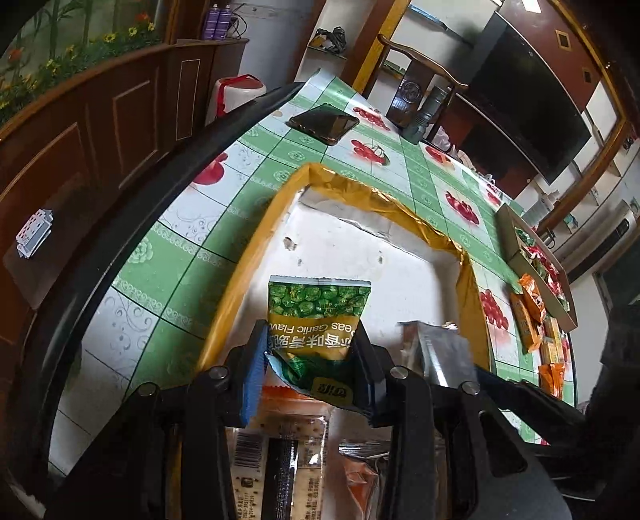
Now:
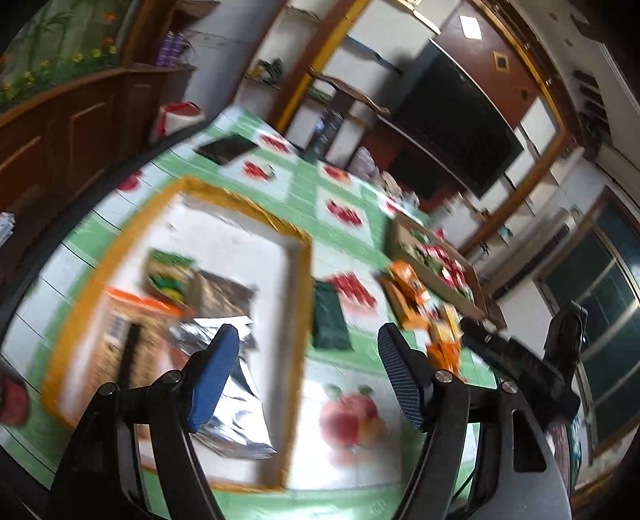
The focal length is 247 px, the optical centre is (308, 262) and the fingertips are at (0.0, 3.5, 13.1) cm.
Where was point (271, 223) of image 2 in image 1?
[422, 233]
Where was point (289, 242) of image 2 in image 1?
[440, 258]
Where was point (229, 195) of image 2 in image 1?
[372, 195]
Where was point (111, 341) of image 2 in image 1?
[243, 472]
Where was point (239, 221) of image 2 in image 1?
[379, 228]
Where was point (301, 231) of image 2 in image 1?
[456, 245]
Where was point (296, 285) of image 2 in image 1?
[455, 315]
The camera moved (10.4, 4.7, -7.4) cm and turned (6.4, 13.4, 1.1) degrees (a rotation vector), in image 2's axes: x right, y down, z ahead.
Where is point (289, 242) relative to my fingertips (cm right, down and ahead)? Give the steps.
Same point in image 1: (440, 258)
Lens distortion: too large to triangulate
Estimated depth: about 32.6 cm
Right of the camera = (x - centre x) * depth / focal length = (289 - 308) * 32.6 / 247 = -2.5 cm
Down from the camera = (y - centre y) * depth / focal length = (242 - 262) * 32.6 / 247 = -2.6 cm
From the fingertips = (right, down, depth) - fingertips = (-2.5, -2.6, 32.6) - (0.0, 3.5, 13.1) = (-2.5, -6.1, 19.5) cm
Between the fingers? no
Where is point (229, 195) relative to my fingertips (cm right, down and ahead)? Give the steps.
Same point in image 1: (372, 195)
Lens distortion: too large to triangulate
Estimated depth: about 29.2 cm
Right of the camera: about -10.0 cm
Down from the camera: about -8.4 cm
From the fingertips = (right, down, depth) - fingertips = (-10.0, -8.4, 29.2) - (0.0, 3.5, 13.1) = (-10.0, -11.9, 16.1) cm
Between the fingers? no
